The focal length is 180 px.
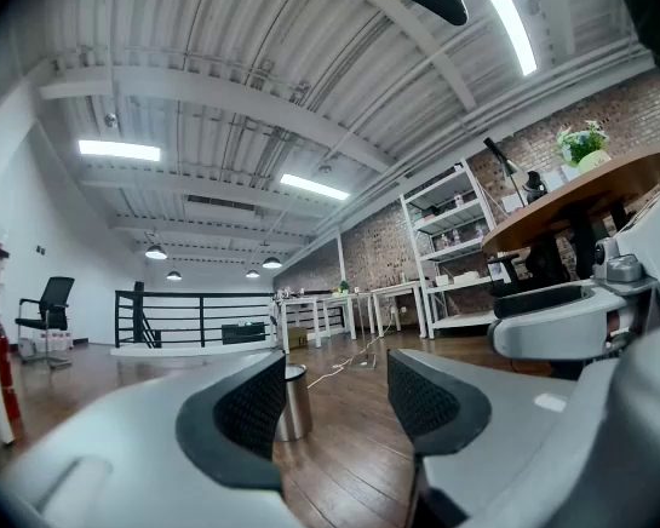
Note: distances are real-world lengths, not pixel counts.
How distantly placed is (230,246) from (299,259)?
8.405 feet

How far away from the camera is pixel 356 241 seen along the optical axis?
413.7 cm

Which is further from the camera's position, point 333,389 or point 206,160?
point 206,160

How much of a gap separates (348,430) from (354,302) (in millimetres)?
3540

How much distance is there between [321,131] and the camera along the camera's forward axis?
203.1 cm

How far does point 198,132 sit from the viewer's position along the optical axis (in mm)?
1918

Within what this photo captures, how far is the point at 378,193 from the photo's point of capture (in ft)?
11.112

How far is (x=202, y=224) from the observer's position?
426.5cm

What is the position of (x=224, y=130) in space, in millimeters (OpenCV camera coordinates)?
(-1488, -1869, 2019)

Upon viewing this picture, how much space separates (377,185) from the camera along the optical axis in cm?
324.6

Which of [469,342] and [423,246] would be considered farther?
[423,246]

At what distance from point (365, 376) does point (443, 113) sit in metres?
3.504

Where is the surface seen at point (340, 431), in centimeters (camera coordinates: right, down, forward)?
(4.1, 73.2, 62.9)

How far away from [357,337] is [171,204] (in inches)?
187.49

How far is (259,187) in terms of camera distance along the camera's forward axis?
3.409 m

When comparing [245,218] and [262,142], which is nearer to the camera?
[262,142]

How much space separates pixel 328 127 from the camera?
2124 millimetres
